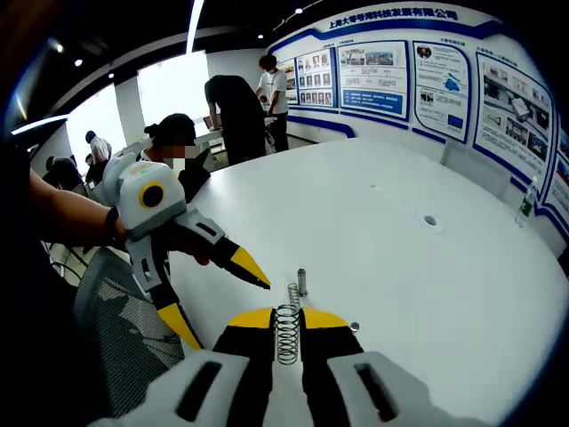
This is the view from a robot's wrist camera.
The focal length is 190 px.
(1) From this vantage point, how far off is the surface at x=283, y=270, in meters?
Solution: Close to 0.322 m.
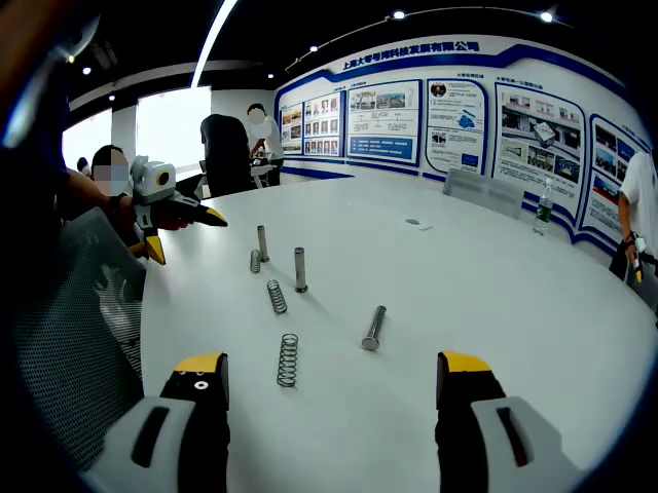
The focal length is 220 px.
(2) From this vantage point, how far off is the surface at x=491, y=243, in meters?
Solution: Close to 0.434 m.
